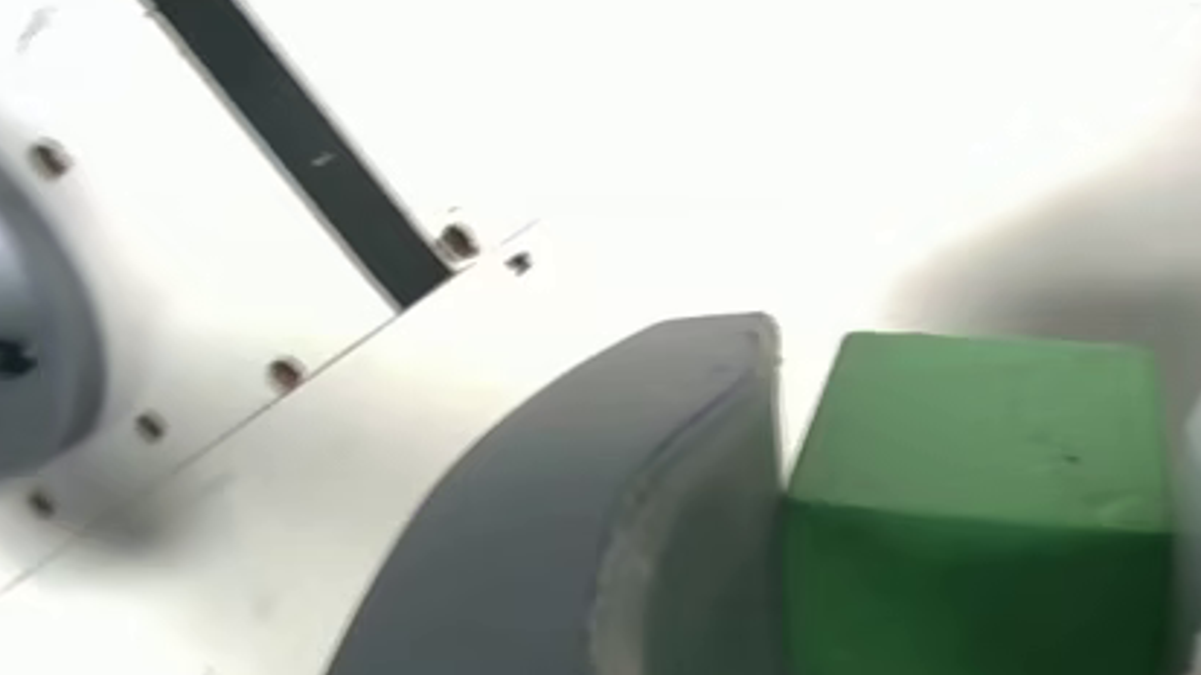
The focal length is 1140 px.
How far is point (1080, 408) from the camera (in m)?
0.121
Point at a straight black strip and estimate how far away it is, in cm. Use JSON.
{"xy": [237, 50], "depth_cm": 23.0}
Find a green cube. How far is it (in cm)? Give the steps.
Position in the image: (978, 565)
Endpoints: (783, 552), (1170, 552)
Size in pixels = 1170 - 783 = 387 px
Real size ≈ 3.7 cm
Depth = focal length * real size / size in pixels = 1140 * 3.7 / 387 = 10.9 cm
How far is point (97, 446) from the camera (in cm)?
30.1
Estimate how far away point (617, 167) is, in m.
0.220
